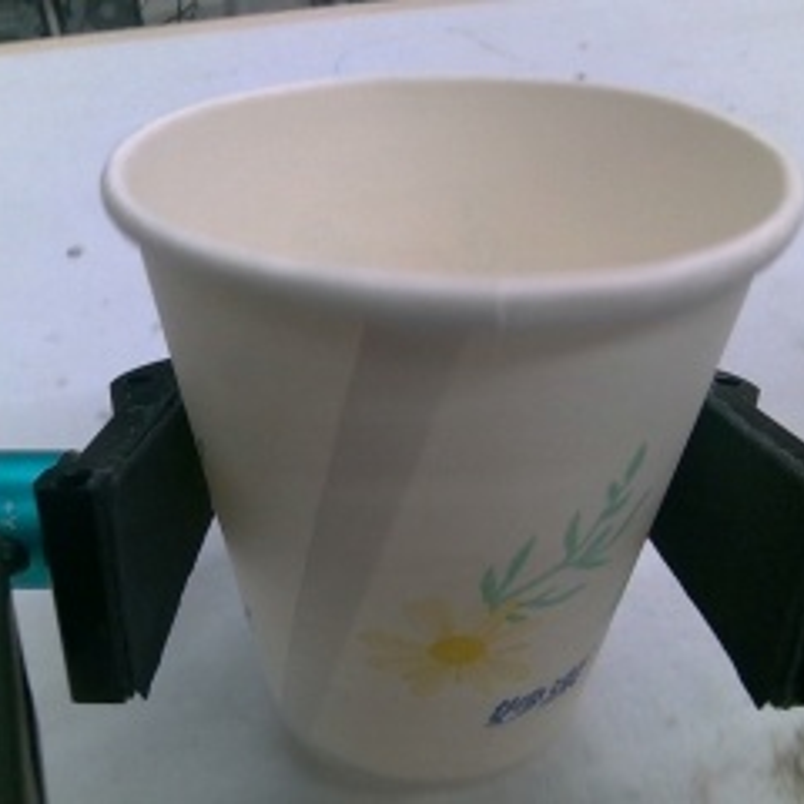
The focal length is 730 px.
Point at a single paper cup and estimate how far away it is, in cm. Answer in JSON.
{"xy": [453, 417], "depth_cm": 6.2}
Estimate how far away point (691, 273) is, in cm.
5.9
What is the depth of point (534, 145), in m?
0.100
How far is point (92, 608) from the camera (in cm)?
7.5
